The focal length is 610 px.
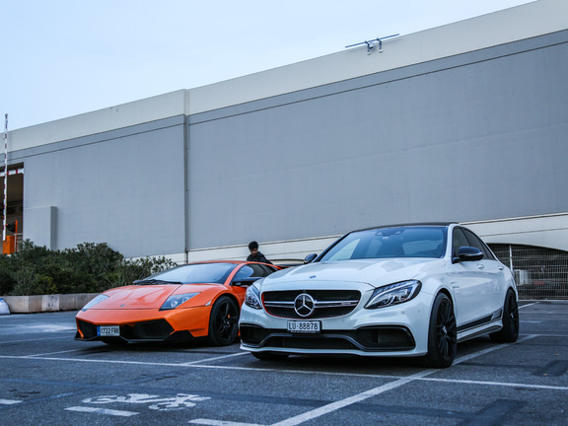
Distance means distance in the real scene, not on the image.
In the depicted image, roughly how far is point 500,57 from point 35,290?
16.1 m

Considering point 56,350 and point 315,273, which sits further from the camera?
point 56,350

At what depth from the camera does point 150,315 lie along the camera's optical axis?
23.9 feet

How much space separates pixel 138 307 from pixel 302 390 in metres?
3.53

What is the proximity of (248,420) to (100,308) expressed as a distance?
472 cm

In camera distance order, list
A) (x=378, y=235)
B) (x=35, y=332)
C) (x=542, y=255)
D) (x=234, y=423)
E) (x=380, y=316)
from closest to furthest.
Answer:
1. (x=234, y=423)
2. (x=380, y=316)
3. (x=378, y=235)
4. (x=35, y=332)
5. (x=542, y=255)

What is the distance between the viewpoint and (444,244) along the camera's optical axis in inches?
252

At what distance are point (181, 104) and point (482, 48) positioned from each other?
1312 centimetres

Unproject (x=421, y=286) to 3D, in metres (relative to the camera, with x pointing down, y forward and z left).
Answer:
(0.64, 5.28, -1.20)

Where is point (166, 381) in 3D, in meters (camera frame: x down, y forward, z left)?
(1.43, 5.14, 1.00)

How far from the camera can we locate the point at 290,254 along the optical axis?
23.3 m

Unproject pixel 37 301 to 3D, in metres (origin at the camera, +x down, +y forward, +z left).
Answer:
(2.52, 17.29, 7.03)

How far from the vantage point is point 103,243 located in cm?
2821

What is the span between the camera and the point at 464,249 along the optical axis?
20.4 feet

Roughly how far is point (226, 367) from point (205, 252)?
19.9 meters

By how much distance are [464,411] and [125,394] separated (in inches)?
95.4

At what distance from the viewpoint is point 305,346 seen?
212 inches

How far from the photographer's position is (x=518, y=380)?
15.8 ft

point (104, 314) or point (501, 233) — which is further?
point (501, 233)

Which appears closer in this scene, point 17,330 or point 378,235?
point 378,235

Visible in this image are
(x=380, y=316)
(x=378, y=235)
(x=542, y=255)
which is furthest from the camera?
(x=542, y=255)

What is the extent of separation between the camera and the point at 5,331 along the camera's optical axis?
11108 mm

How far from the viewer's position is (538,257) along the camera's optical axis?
18444mm
